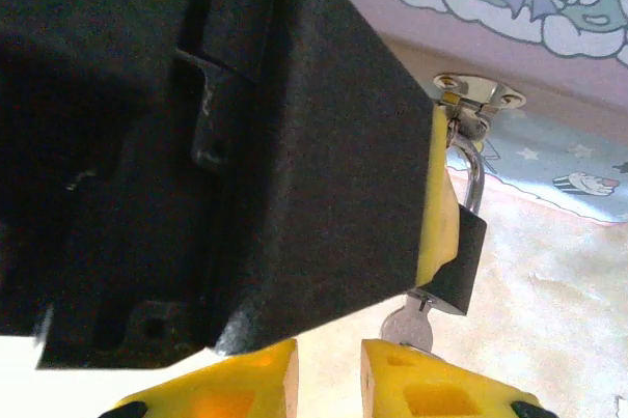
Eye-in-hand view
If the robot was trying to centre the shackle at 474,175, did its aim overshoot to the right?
No.

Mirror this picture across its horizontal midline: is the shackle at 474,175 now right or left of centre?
Right.

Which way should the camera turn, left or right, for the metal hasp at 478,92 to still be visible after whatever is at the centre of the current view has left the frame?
Right.

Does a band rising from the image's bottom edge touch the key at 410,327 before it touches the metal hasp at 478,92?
Yes.

